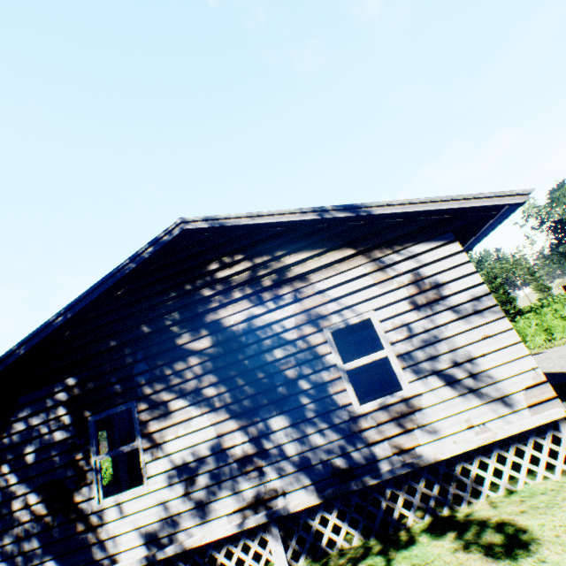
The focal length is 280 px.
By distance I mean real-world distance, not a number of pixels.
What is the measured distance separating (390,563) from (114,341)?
20.0ft

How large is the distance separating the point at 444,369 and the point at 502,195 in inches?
131

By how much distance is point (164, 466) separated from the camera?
204 inches

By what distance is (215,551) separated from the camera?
4746 mm

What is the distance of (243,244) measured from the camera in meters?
6.33

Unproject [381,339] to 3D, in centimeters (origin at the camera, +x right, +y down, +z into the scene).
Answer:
(184, 105, 527)

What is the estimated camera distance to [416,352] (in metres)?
5.12

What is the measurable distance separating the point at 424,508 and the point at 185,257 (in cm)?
657

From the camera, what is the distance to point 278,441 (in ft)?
16.5

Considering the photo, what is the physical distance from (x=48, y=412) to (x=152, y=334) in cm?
261

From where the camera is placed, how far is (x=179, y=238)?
21.0 feet

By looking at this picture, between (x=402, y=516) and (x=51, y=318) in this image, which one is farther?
(x=51, y=318)

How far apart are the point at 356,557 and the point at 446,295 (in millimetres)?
4447

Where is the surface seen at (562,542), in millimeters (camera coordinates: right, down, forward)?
(3176, 2945, 3211)

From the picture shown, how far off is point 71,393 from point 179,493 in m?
3.09

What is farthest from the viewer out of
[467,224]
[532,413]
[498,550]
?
[467,224]

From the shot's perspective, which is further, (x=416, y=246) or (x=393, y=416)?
(x=416, y=246)

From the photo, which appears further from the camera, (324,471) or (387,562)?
(324,471)

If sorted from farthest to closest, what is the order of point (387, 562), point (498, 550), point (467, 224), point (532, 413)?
point (467, 224), point (532, 413), point (387, 562), point (498, 550)

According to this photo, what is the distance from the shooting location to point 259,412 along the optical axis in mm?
5211

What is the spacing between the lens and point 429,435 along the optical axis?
4.70 meters

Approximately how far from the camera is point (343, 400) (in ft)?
16.6

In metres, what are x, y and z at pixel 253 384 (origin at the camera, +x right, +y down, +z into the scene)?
(-0.56, 1.93, 5.38)
